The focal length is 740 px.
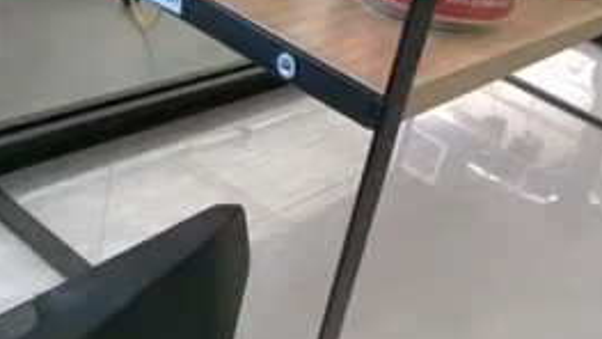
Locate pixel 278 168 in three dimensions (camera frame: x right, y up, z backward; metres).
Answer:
(-0.012, 0.001, -0.443)

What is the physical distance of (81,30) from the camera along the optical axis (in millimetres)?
2405

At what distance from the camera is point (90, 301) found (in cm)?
8.0

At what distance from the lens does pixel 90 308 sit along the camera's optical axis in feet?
0.255

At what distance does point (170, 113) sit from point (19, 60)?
187.5 cm

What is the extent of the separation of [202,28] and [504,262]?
0.250 metres

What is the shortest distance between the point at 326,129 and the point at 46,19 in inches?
83.79

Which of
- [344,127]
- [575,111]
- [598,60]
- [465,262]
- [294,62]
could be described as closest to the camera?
[294,62]

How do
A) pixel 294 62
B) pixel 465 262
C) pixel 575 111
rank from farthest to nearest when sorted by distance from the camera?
pixel 575 111
pixel 465 262
pixel 294 62

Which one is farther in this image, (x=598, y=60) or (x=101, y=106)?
(x=598, y=60)

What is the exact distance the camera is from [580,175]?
0.513 meters

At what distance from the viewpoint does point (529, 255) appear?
0.423 metres

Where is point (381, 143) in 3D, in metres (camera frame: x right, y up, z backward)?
(0.022, 0.007, -0.203)

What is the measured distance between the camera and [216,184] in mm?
421

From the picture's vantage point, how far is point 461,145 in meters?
0.522

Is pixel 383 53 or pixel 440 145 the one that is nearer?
pixel 383 53

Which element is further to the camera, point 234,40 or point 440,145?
point 440,145

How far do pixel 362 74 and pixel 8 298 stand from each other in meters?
0.200

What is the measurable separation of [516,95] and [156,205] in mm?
344

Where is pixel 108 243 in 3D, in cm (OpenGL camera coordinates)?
(-8.7, -3.4, -37.3)

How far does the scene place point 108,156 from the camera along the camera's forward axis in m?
0.422

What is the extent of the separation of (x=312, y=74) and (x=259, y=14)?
0.030 meters

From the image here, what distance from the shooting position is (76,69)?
2.191 meters
